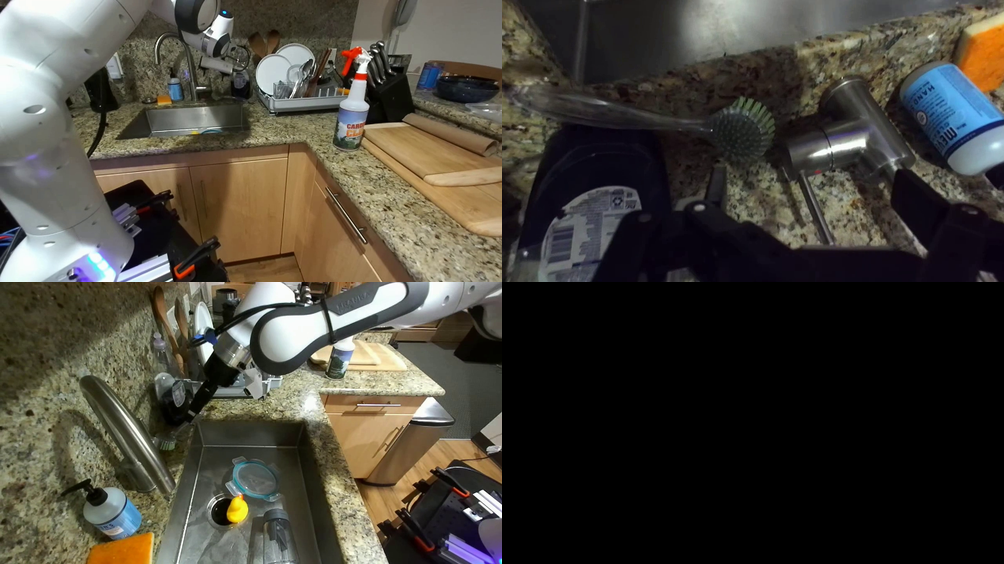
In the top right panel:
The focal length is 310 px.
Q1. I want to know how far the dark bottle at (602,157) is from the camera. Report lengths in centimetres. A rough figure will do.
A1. It's about 25 centimetres away.

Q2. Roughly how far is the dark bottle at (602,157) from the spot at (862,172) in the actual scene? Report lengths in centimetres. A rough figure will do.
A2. ~24 centimetres

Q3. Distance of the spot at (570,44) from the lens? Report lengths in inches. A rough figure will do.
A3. About 11 inches.

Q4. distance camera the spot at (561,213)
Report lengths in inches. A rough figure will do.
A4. It's roughly 9 inches from the lens.

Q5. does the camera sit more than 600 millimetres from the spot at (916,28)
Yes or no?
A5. no

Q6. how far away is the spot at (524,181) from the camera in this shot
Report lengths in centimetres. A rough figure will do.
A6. Depth: 31 centimetres.

